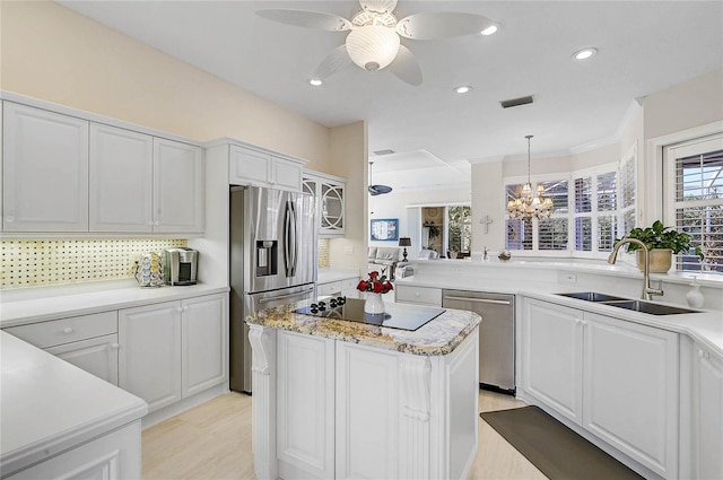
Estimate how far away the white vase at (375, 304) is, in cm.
190.4
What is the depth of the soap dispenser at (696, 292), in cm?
216.3
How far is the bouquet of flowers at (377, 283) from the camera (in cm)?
185.0
